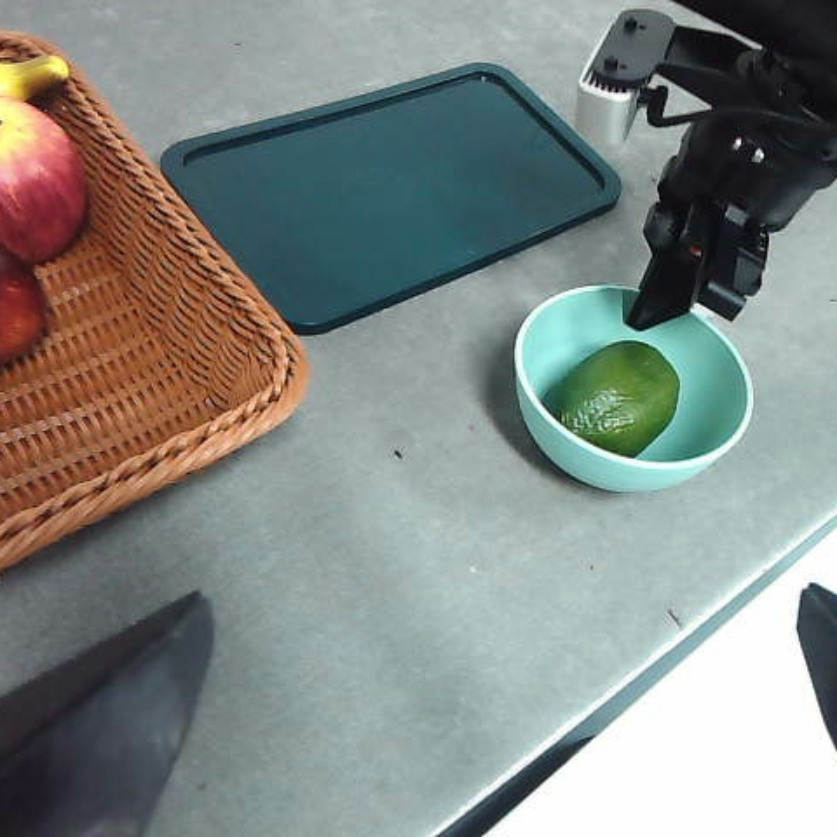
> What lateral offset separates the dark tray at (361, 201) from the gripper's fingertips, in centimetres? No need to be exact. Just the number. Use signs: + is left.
9
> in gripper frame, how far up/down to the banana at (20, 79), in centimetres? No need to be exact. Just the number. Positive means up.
9
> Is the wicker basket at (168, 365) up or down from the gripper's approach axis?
down
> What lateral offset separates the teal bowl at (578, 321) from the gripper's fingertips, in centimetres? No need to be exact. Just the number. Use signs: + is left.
-4
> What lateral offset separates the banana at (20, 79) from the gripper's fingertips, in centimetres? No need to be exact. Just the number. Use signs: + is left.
25
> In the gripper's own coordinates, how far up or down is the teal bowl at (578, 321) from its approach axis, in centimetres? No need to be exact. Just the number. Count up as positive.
-3
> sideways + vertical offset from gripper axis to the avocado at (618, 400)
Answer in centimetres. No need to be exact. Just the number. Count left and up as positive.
-5, -6
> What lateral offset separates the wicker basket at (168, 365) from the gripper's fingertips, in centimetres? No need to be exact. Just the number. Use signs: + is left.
17
